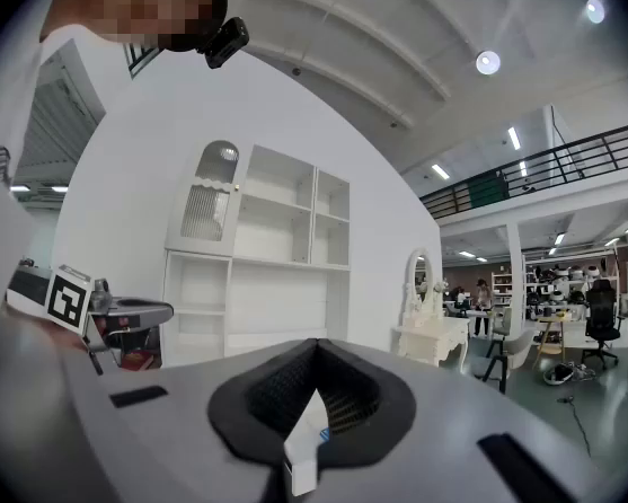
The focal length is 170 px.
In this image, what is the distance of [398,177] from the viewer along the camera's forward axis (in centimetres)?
185.7

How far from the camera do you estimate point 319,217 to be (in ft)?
3.422

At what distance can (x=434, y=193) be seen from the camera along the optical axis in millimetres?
3890

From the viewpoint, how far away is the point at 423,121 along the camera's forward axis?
3773 millimetres

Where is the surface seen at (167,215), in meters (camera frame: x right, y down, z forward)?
(-0.801, -0.199, 0.767)

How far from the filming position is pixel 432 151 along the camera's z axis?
3750 mm

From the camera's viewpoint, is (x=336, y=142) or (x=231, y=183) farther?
(x=336, y=142)

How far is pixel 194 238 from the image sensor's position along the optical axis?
65.2cm

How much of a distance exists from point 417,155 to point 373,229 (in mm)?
4508

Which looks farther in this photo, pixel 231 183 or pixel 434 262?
pixel 434 262

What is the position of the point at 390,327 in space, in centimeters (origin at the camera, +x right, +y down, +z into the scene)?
(73.5, 73.2, 145.9)

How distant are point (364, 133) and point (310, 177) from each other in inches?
187.80

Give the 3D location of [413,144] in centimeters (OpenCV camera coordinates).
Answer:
(294.0, -324.2, 421.1)

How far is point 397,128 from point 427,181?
233.3 centimetres

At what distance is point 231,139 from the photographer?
770 millimetres

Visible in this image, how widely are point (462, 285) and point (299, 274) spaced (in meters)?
7.861

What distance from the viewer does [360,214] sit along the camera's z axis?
56.62 inches

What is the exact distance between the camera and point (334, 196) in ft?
4.214

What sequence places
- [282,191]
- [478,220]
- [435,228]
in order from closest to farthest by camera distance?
[282,191] → [435,228] → [478,220]

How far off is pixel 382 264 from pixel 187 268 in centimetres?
149.8

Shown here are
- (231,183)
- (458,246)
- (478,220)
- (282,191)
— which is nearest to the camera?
(231,183)

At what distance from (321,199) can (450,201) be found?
4.030m

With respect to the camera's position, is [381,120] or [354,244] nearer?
[354,244]
